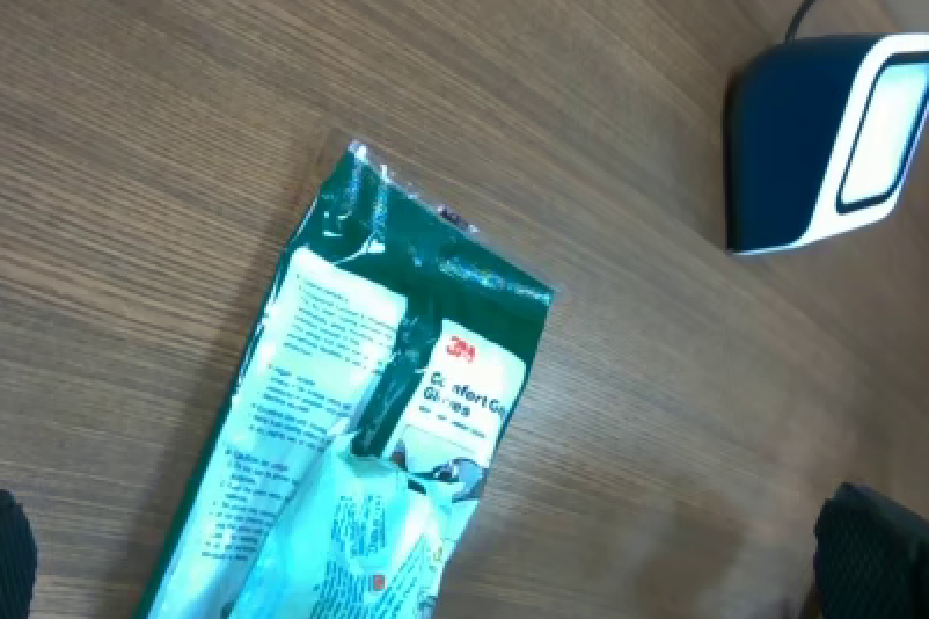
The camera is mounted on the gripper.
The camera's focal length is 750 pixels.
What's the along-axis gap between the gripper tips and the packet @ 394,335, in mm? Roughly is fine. 188 millimetres.
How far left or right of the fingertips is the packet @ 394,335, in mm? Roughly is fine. Best guess: 12 millimetres left.
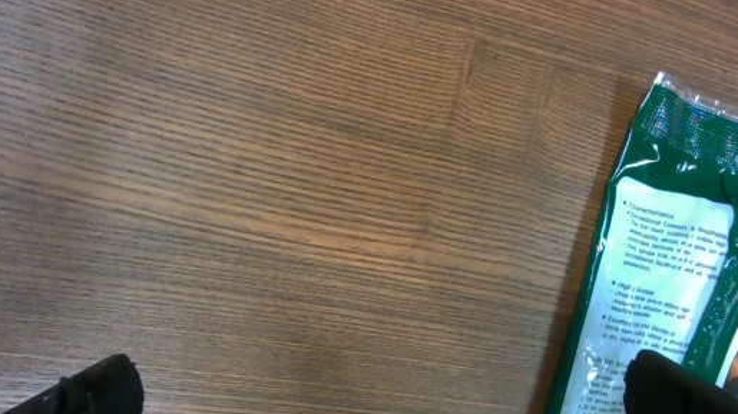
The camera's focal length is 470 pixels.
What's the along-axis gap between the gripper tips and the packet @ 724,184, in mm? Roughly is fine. 120 millimetres.
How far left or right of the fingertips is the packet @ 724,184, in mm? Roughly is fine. Best guess: 152 millimetres right.
